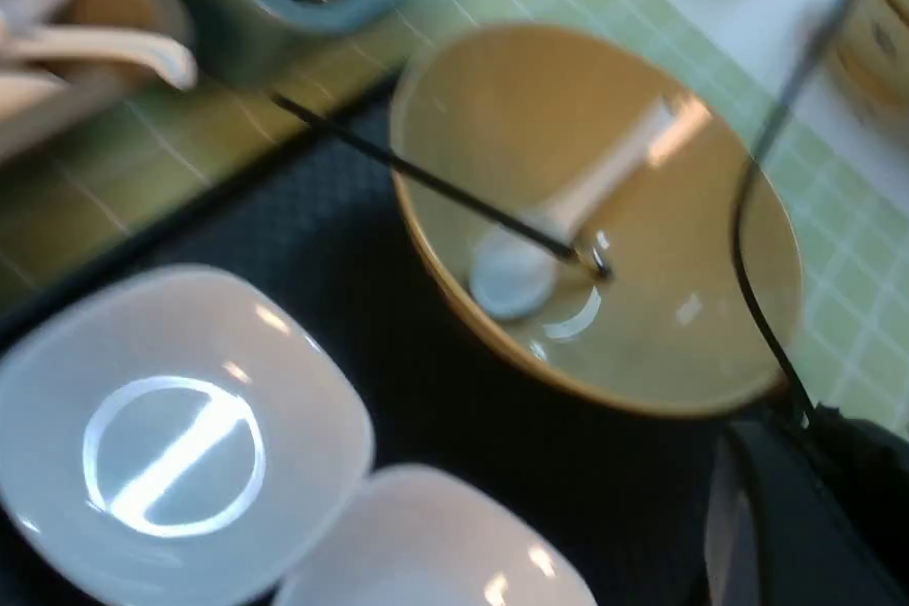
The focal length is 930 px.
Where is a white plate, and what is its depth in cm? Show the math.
Position in the image: (176, 422)
Opposite edges: (52, 319), (291, 565)
Apparent size = sqrt((291 - 52)**2 + (565 - 319)**2) = 343 px
Physical size ~ 12.6 cm
Distance from the camera = focal length * physical size / apparent size = 930 * 12.6 / 343 = 34.2 cm
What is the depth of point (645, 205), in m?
0.51
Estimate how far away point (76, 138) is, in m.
0.44
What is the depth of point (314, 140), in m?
0.49
